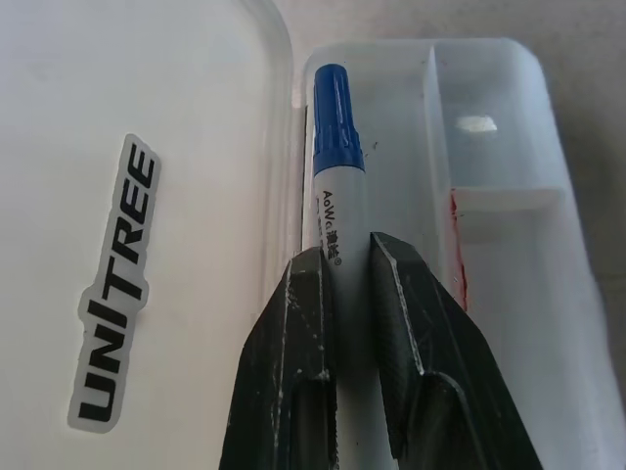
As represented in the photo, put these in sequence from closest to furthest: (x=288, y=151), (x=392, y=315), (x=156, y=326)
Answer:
(x=392, y=315) < (x=156, y=326) < (x=288, y=151)

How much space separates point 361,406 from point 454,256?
0.066m

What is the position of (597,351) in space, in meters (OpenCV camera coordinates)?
(0.087, 0.035, 0.117)

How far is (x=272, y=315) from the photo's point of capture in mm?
68

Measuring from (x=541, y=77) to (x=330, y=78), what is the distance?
0.311 ft

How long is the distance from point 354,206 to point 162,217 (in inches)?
2.08

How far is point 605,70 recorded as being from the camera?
0.159m

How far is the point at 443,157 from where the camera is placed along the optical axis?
13.5 cm

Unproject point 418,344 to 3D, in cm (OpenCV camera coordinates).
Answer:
(1.7, 1.7, 6.1)

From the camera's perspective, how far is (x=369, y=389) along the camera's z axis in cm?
7.9

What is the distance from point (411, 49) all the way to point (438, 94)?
0.020m

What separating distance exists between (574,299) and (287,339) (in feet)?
0.353

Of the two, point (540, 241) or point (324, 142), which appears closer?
point (324, 142)

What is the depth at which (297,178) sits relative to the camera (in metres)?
0.120

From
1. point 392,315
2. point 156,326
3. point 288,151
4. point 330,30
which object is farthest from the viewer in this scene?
point 330,30

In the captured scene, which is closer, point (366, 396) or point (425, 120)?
point (366, 396)

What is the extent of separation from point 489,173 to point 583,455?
0.091 meters

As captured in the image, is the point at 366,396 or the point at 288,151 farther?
the point at 288,151

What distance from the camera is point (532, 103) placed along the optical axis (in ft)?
0.490

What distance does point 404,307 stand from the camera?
6.6 cm

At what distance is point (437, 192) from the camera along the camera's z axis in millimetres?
134

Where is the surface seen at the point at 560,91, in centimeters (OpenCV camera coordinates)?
(9.9, -5.8, 15.3)

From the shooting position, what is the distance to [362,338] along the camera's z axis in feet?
0.272
